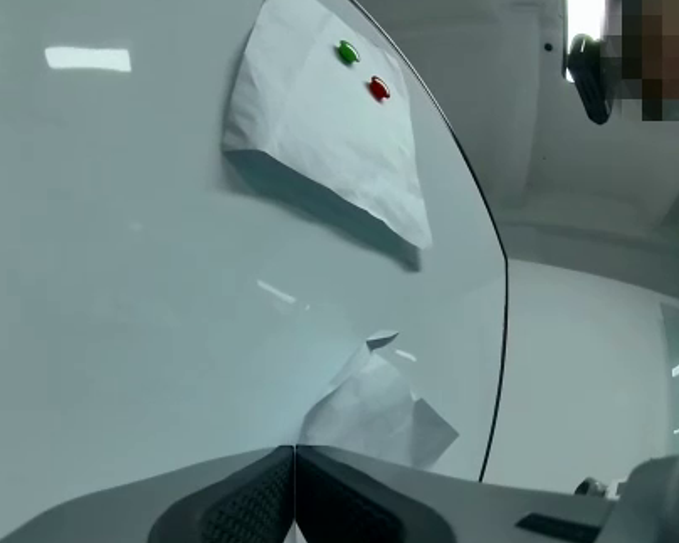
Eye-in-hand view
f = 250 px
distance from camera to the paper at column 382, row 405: 0.147 m
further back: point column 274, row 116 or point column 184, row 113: point column 274, row 116
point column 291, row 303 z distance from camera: 0.132 m
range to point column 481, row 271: 0.444 m
